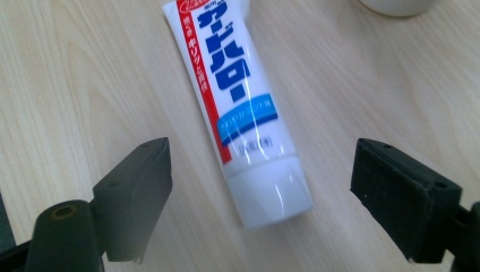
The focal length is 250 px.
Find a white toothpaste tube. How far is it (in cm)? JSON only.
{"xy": [257, 155], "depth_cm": 11.1}
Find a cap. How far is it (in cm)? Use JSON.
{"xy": [268, 188], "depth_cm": 10.8}
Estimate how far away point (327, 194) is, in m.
0.145
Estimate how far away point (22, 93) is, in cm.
16.1
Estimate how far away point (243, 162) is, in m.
0.112
